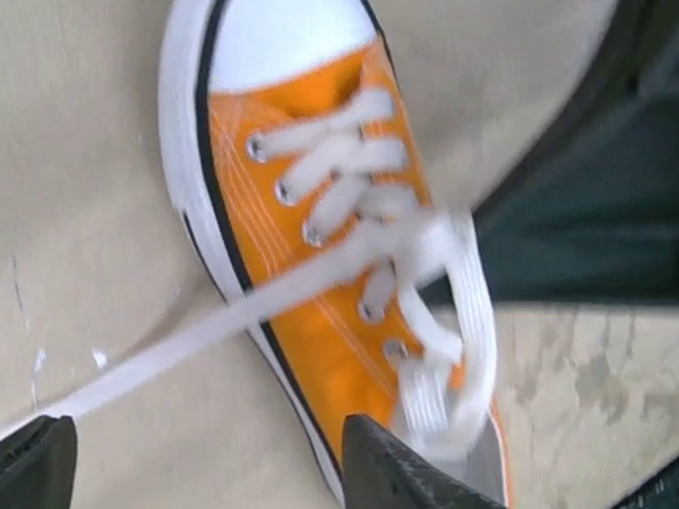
### How far left or right of the fingertips is the shoe @ [322, 237]? (in millimeters) A rough figure will do.
Right 35 millimeters

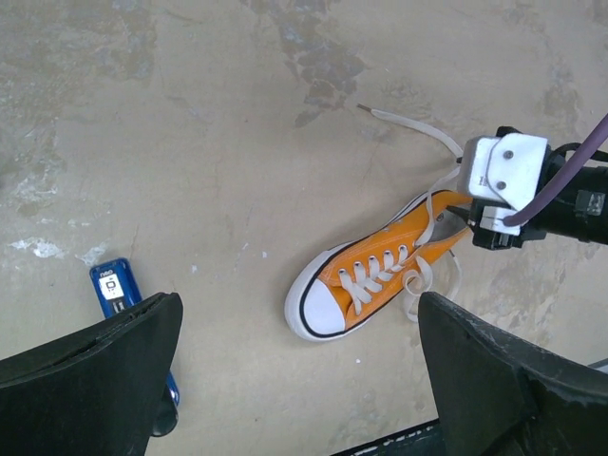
### How far left or right of the fingertips is the orange sneaker? (in millimeters) A rough figure will do.
Right 45 millimeters

